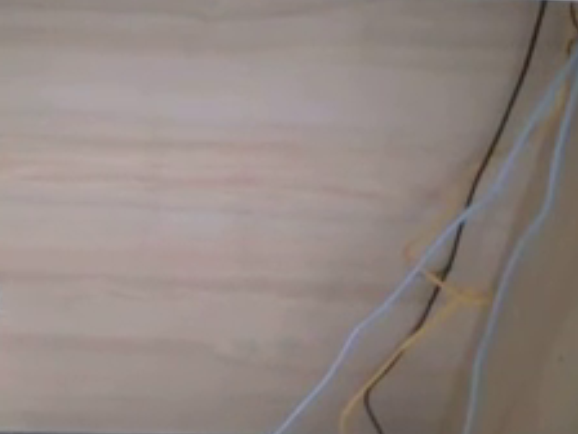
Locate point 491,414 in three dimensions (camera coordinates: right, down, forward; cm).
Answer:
(25.6, 24.9, 107.4)

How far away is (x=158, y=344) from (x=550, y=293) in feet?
1.69

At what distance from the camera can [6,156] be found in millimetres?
954

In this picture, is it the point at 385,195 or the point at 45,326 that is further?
the point at 45,326

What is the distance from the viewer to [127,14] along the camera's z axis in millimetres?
859

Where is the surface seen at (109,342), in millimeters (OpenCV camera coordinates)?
(-238, 170, 1145)

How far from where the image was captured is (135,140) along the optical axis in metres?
0.95

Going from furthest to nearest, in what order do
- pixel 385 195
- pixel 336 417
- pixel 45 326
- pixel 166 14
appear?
pixel 336 417
pixel 45 326
pixel 385 195
pixel 166 14

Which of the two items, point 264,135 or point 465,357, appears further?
point 465,357

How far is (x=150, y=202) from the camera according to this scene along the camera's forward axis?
100.2 centimetres

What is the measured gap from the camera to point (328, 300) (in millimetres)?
1113

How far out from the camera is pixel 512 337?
1019 millimetres

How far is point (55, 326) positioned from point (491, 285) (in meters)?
0.56

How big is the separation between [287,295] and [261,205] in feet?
0.49

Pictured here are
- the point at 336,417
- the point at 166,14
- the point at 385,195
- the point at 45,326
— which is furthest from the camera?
the point at 336,417

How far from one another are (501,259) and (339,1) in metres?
0.37

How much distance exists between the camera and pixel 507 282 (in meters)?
1.04

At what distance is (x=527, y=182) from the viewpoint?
95.6 centimetres

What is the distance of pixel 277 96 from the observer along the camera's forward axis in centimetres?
92.2

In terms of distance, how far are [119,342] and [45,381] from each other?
0.459 feet

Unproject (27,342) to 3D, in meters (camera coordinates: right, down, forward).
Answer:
(-0.347, 0.169, 1.139)

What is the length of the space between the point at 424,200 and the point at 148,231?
0.32 metres

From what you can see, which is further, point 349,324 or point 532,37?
point 349,324
